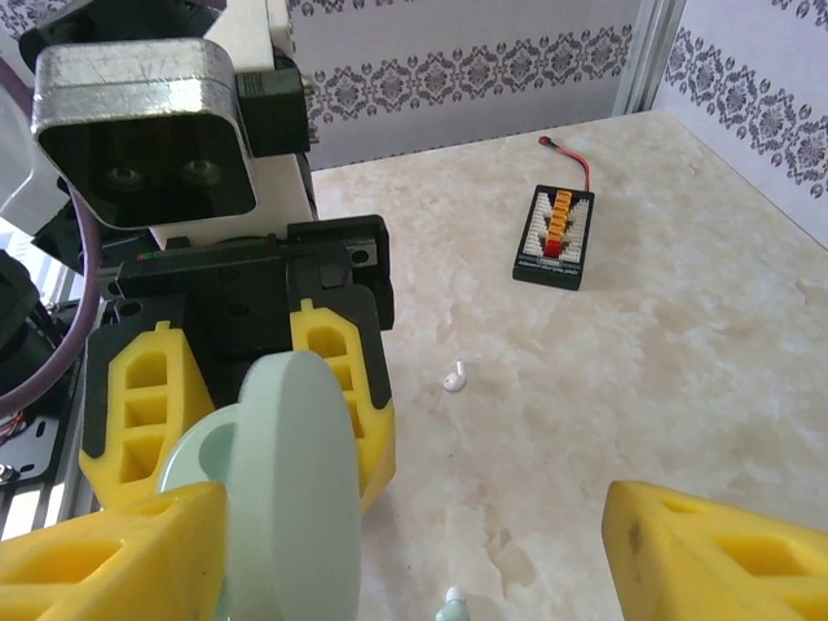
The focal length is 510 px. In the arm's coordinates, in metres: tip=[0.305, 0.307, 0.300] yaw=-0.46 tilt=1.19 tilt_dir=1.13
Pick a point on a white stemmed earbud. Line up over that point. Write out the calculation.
White stemmed earbud: pixel (456, 381)
Going straight down, the gripper lands: below the picture
Gap right in the picture ≈ 0.024 m
Gap up in the picture ≈ 0.219 m
Picture right, in the arm's axes = (cos(yaw), sin(yaw)) = (cos(-0.46), sin(-0.46)) = (0.896, -0.444)
Picture up, in the arm's axes = (-sin(yaw), cos(yaw)) = (0.444, 0.896)
Move = gap right × picture right + gap up × picture up = 0.024 × (0.896, -0.444) + 0.219 × (0.444, 0.896) = (0.119, 0.186) m
Goal = tip + move = (0.305, 0.307) + (0.119, 0.186) = (0.424, 0.493) m
Distance to move = √(0.119² + 0.186²) = 0.221 m
Lined up to begin with (within 0.02 m)? 0.221 ≥ 0.02, so no
